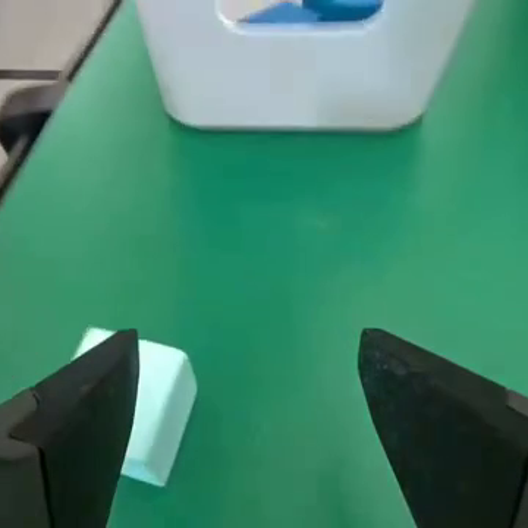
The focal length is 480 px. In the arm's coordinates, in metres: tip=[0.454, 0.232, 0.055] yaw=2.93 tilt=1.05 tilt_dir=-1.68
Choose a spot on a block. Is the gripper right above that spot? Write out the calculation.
Block: pixel (157, 404)
Going straight down, the gripper lands at: (263, 425)
Error right in the picture ≈ -0.027 m
Error up in the picture ≈ -0.002 m
Picture right, in the arm's axes = (cos(yaw), sin(yaw)) = (cos(2.93), sin(2.93)) = (-0.978, 0.210)
Picture up, in the arm's axes = (-sin(yaw), cos(yaw)) = (-0.210, -0.978)
Move = error right × picture right + error up × picture up = -0.027 × (-0.978, 0.210) + (-0.002) × (-0.210, -0.978) = (0.027, -0.004) m
Target = tip + move = (0.454, 0.232) + (0.027, -0.004) = (0.481, 0.228) m
Distance to move = √(0.027² + (-0.004)²) = 0.027 m
Lined up (within 0.02 m)? 0.027 ≥ 0.02, so no
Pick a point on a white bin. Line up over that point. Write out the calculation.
White bin: pixel (288, 74)
Going straight down, the gripper lands at: (263, 425)
Error right in the picture ≈ 0.022 m
Error up in the picture ≈ 0.119 m
Picture right, in the arm's axes = (cos(yaw), sin(yaw)) = (cos(2.93), sin(2.93)) = (-0.978, 0.210)
Picture up, in the arm's axes = (-sin(yaw), cos(yaw)) = (-0.210, -0.978)
Move = error right × picture right + error up × picture up = 0.022 × (-0.978, 0.210) + 0.119 × (-0.210, -0.978) = (-0.047, -0.112) m
Target = tip + move = (0.454, 0.232) + (-0.047, -0.112) = (0.407, 0.120) m
Distance to move = √((-0.047)² + (-0.112)²) = 0.121 m
Lined up before moving (within 0.02 m)? 0.121 ≥ 0.02, so no
